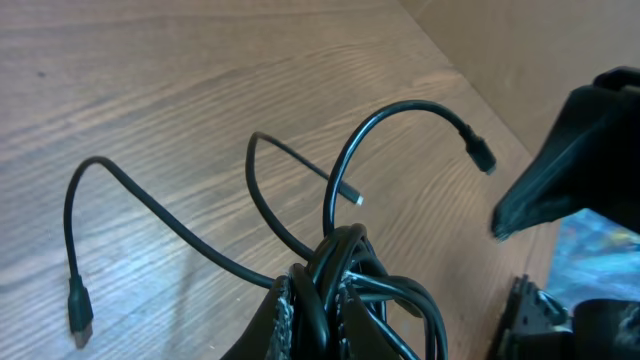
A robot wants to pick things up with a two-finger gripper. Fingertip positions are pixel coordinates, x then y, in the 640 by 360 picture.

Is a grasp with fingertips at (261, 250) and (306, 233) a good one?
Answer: Yes

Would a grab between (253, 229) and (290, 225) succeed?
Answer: Yes

